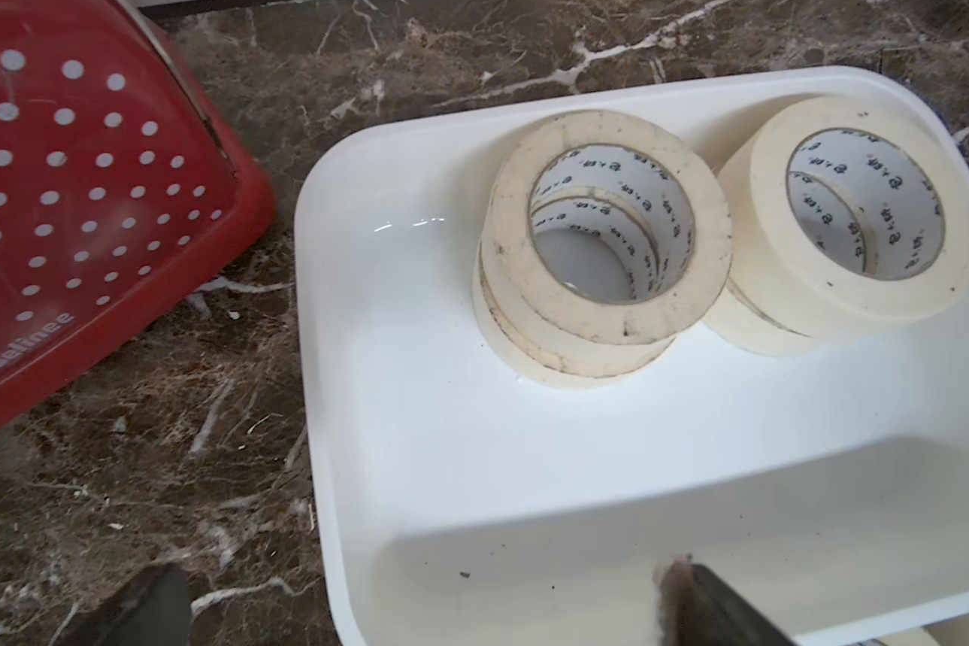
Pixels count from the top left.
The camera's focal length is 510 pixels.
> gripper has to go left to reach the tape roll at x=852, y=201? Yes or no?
no
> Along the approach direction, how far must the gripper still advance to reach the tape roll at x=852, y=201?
about 225 millimetres
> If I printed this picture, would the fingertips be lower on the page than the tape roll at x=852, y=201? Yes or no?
yes
